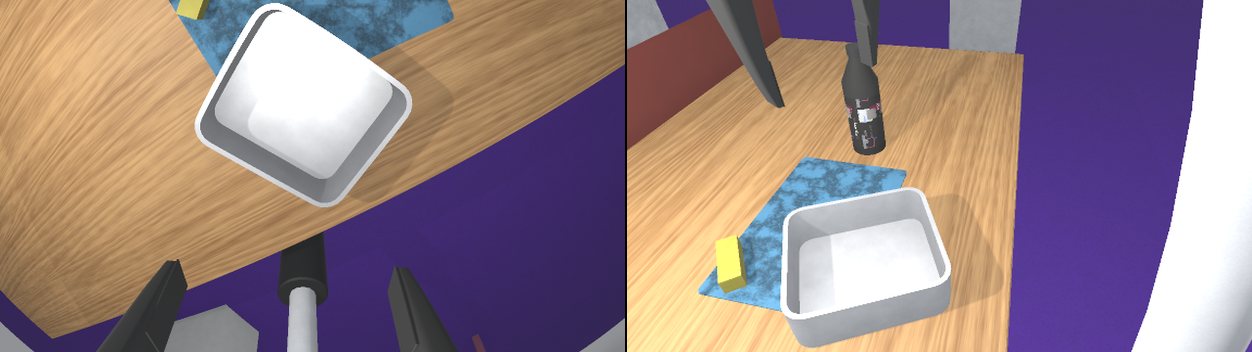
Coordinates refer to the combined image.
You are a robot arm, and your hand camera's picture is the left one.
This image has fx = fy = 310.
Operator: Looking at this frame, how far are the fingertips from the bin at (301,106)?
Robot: 28.4 cm
